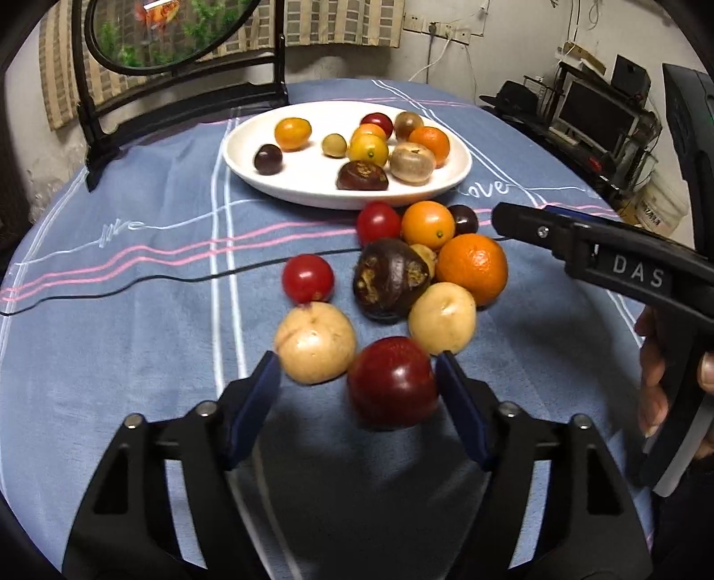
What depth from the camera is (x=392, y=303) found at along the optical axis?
13.5cm

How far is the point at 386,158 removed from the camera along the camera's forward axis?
0.739 ft

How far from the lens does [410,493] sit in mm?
95

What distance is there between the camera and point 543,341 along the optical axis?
14.8cm

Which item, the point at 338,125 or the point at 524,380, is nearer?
the point at 524,380

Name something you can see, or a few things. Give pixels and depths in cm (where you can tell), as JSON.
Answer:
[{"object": "dark plum", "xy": [464, 220], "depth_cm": 19.0}, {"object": "smaller orange citrus", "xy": [427, 224], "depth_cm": 16.8}, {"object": "cherry tomato", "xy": [308, 278], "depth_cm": 14.3}, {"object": "dark red plum-like fruit", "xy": [393, 384], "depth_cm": 9.8}, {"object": "pale tan fruit", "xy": [316, 342], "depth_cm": 11.6}, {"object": "white plate", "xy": [286, 183]}]

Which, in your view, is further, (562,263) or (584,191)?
(584,191)

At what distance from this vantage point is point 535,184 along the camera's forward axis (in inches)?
10.61

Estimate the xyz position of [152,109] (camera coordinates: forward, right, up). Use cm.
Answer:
(28.4, -33.2, 28.2)

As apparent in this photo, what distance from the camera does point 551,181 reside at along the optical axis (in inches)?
11.00

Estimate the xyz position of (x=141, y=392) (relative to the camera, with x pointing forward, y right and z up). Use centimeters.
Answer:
(11.0, -12.2, -6.2)

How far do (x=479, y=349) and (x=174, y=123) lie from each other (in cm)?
49.8

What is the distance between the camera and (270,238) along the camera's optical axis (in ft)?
0.616

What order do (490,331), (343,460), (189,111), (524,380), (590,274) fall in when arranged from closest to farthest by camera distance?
(590,274) → (343,460) → (524,380) → (490,331) → (189,111)

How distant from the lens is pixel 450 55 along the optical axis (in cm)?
84.1

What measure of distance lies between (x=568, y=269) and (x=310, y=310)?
4.33 inches

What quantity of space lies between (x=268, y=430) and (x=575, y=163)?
115.2cm

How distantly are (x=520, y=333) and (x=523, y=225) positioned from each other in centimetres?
7.6
